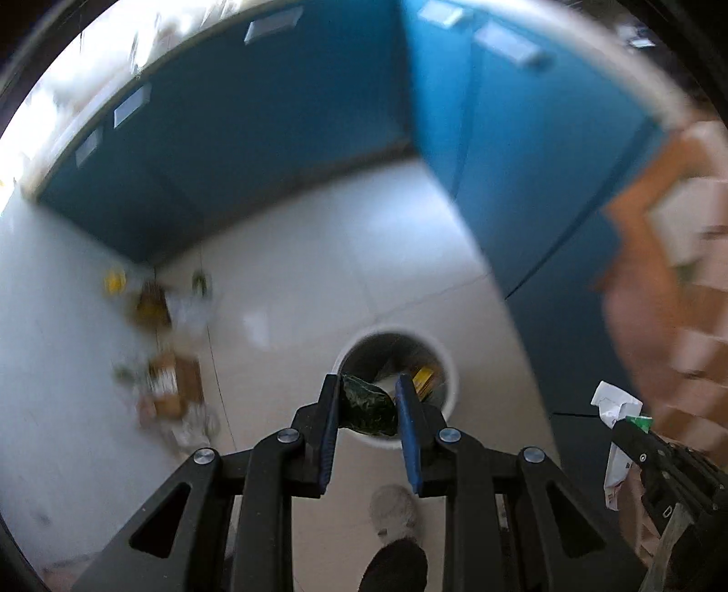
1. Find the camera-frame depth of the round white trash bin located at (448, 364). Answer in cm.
51.3 centimetres
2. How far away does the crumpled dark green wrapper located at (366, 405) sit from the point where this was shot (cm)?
11.8 centimetres
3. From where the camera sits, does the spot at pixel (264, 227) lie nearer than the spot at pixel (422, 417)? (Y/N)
N
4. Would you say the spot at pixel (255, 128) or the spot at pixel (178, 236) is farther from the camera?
The spot at pixel (178, 236)
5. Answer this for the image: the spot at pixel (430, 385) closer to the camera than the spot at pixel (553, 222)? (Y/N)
N
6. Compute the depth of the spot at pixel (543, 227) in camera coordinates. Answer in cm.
41.1 centimetres
